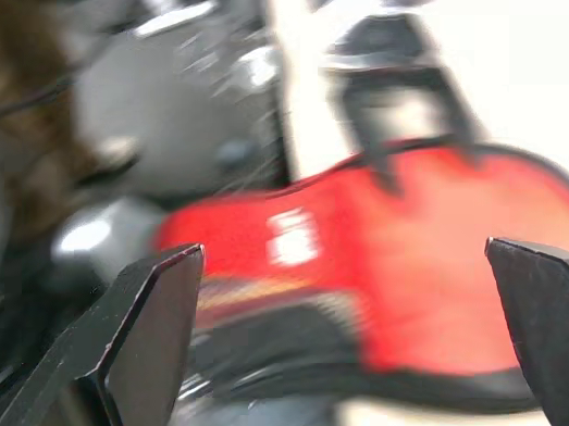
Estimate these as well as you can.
Assess if the spot at pixel (x=349, y=55) is at a larger distance from the camera than the spot at pixel (x=285, y=364).
yes
How distant is the case at (x=431, y=239) from the spot at pixel (x=244, y=297)? Roughly is fine. Reply in plain English.
The segment joining the spot at pixel (x=244, y=297) and the case at (x=431, y=239) has a length of 0.11 m.
From where this photo was taken, how far away is the case at (x=431, y=239)? Roughly is fine. Reply in plain English.
The distance between the lens and the case at (x=431, y=239) is 0.25 m.
